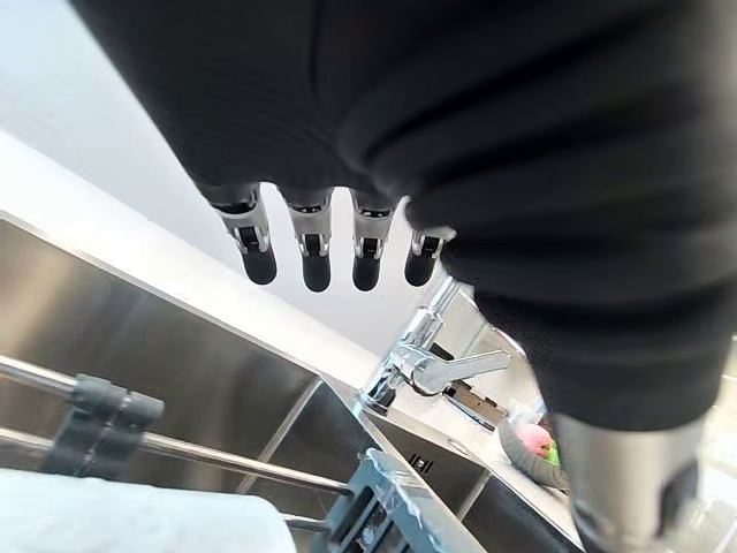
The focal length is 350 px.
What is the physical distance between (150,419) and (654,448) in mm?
186

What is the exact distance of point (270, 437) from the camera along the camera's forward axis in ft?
1.330

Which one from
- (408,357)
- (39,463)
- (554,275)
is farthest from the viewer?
(408,357)

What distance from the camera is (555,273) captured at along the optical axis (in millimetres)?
61

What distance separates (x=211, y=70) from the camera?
6.0cm

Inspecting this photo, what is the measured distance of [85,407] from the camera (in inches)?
5.75

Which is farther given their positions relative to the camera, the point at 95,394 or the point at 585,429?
the point at 95,394

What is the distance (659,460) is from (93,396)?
0.649ft

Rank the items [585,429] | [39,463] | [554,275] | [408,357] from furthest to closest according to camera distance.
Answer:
[408,357] > [39,463] > [585,429] > [554,275]

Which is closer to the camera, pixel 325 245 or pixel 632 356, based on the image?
pixel 632 356

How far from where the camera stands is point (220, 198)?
11.0 cm

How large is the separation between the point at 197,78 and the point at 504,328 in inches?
3.06

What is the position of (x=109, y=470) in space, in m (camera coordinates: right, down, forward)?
(-0.114, 0.079, 0.149)

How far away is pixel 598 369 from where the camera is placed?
2.78 inches

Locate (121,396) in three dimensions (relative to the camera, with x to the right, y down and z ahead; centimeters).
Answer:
(-11.3, 4.9, 15.6)

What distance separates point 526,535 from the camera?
0.526 meters

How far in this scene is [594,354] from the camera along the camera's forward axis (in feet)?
0.223

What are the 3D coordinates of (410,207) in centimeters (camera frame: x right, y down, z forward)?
(0.8, -1.8, 7.8)

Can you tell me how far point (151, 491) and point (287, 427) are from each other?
0.954 feet

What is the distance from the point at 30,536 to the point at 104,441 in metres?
0.049

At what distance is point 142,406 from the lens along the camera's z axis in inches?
6.21

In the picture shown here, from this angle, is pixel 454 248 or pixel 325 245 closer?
pixel 454 248

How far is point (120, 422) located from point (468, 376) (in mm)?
352
